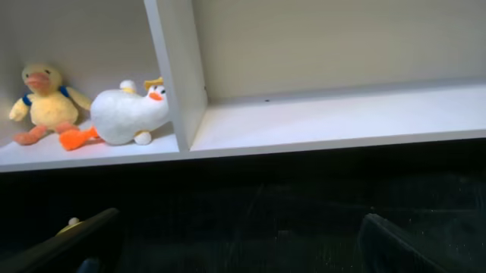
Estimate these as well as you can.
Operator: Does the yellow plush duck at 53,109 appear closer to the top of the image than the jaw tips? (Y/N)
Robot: Y.
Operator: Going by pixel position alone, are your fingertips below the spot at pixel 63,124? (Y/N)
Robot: Y.
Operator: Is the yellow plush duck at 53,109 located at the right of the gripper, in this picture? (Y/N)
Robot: N.
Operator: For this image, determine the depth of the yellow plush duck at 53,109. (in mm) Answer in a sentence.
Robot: The camera's distance to the yellow plush duck at 53,109 comes out to 400 millimeters.
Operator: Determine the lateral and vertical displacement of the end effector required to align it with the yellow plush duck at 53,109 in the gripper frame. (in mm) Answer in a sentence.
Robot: The sideways and vertical offset from the gripper's axis to the yellow plush duck at 53,109 is 311 millimeters to the left and 74 millimeters down.
